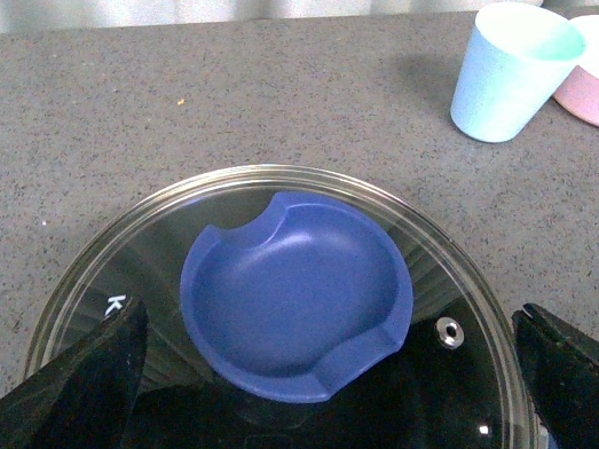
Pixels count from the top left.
From the camera, how far is pixel [467, 24], in m? 0.478m
Looking at this photo, what's the depth of pixel [534, 214], in m? 0.317m
For this photo, is pixel [95, 369] or pixel [294, 88] closer to the camera? pixel [95, 369]
